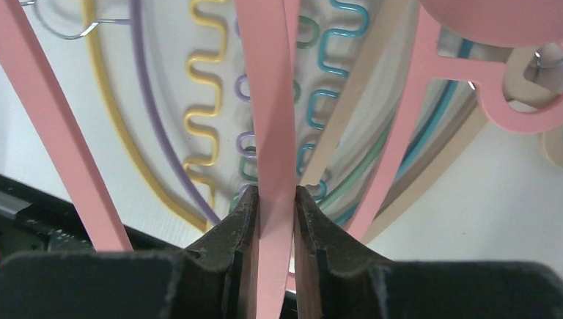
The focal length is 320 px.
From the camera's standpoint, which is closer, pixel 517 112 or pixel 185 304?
pixel 185 304

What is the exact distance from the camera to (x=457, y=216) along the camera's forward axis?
290 millimetres

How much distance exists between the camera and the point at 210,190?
0.31m

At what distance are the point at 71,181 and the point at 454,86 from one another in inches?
10.32

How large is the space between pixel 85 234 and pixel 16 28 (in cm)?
29.7

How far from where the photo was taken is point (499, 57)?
0.23m

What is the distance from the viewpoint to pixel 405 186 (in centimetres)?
27.5

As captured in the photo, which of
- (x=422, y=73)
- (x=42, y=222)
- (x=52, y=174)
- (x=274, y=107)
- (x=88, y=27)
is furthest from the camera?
(x=42, y=222)

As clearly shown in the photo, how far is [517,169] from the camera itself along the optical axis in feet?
0.88

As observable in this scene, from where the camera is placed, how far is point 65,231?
34.9cm

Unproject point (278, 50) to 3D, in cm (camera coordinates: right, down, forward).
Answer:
(-0.1, -3.6, 10.4)

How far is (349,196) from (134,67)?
225 millimetres

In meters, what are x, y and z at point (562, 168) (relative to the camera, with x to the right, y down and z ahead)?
(0.231, 0.007, 0.256)

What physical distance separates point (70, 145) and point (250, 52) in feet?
0.29

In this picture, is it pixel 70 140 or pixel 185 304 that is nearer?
pixel 185 304

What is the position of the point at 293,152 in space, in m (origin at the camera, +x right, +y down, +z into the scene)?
(0.005, -0.003, 0.120)

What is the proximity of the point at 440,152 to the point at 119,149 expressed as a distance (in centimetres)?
29.3

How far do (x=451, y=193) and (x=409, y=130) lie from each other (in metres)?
0.09

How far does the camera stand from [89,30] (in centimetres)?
26.9

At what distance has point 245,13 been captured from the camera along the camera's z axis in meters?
0.10

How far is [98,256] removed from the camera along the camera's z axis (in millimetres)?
34

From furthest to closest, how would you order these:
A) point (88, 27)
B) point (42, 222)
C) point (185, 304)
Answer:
1. point (42, 222)
2. point (88, 27)
3. point (185, 304)

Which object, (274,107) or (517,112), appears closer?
(274,107)
